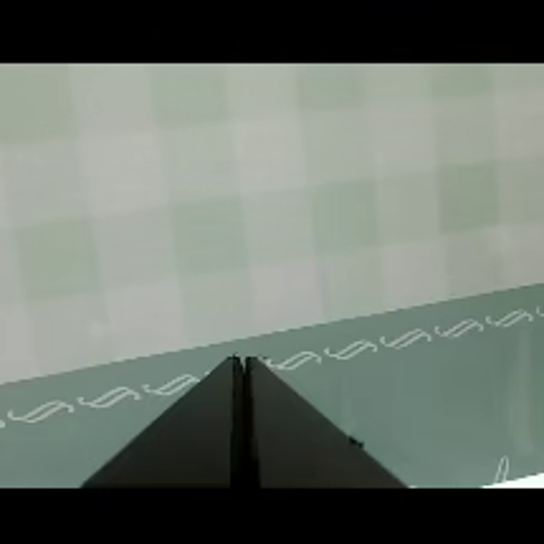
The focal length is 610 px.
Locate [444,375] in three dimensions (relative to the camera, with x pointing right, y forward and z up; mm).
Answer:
(106, 378, -64)

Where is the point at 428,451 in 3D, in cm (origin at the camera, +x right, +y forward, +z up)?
(9.8, 38.1, -11.2)

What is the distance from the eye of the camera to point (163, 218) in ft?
1.063

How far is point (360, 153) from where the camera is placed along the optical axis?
1.144ft

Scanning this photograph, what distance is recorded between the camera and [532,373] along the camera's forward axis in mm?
395

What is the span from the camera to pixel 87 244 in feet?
1.035

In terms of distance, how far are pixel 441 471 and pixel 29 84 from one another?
0.327 metres

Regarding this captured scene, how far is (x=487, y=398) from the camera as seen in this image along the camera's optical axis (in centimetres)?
38.8

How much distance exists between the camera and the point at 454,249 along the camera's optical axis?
0.371 m

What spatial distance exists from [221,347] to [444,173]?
166mm

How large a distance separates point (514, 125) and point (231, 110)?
0.173 m

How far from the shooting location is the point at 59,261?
313 millimetres

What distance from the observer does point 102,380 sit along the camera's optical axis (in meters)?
0.324

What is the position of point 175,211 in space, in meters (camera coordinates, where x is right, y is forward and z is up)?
(-0.052, 0.325, 0.033)

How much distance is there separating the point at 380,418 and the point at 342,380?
36mm

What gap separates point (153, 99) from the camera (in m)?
0.316

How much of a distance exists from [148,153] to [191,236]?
0.049m

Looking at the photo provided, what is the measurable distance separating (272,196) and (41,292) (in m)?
0.133
